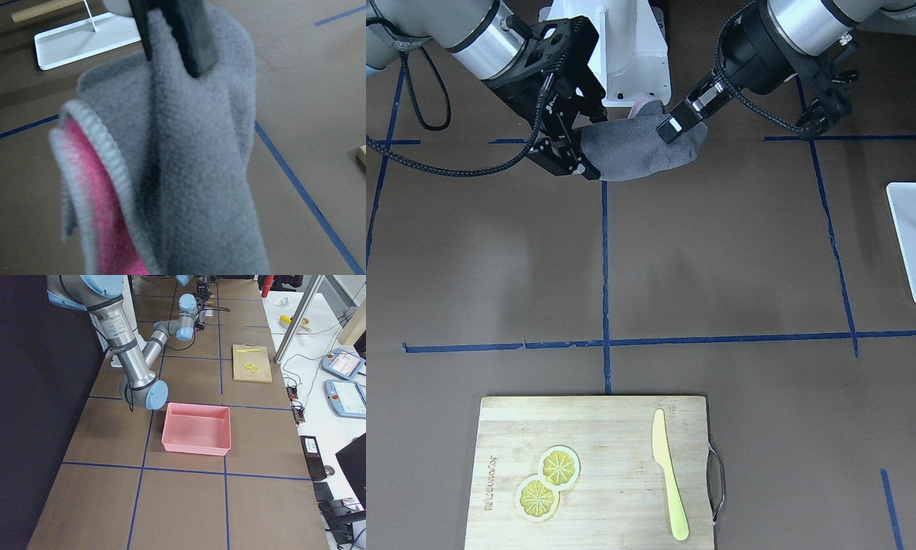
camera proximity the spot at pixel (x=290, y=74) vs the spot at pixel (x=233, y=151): the spot at pixel (x=233, y=151)
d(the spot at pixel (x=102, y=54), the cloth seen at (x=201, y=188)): 563 millimeters
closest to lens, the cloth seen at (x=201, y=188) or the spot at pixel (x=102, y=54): the cloth seen at (x=201, y=188)
